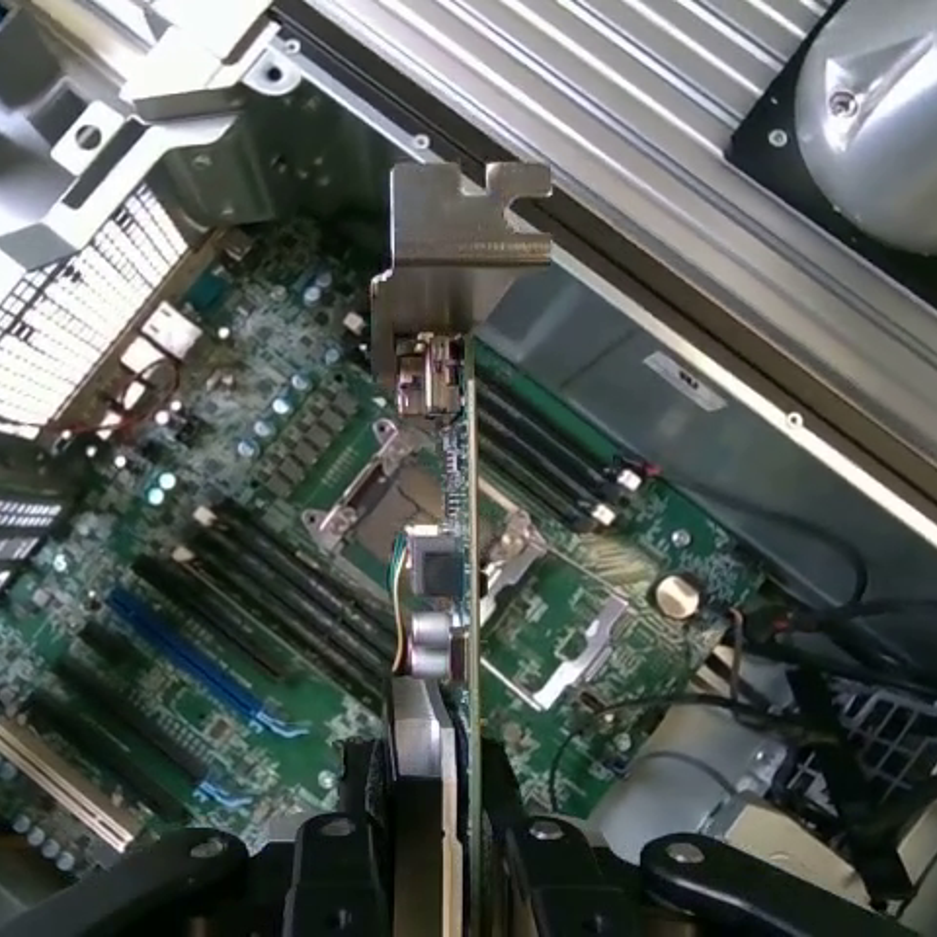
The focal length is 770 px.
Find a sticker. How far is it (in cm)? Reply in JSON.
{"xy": [699, 399], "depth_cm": 26.8}
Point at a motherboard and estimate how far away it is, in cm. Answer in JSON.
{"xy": [174, 672], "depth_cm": 37.0}
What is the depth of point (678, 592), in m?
0.364
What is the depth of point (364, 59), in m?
0.232
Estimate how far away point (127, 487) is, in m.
0.378
